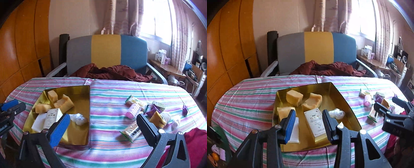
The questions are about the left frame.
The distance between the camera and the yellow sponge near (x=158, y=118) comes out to 215 mm.
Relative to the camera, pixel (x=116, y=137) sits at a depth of 229 mm.
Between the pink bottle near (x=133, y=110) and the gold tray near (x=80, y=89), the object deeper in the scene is the gold tray.
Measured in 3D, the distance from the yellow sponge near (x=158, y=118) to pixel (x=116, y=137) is 158 mm.
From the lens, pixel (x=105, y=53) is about 926 mm away.
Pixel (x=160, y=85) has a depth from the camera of 491 mm.
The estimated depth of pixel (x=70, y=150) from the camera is 178 mm.
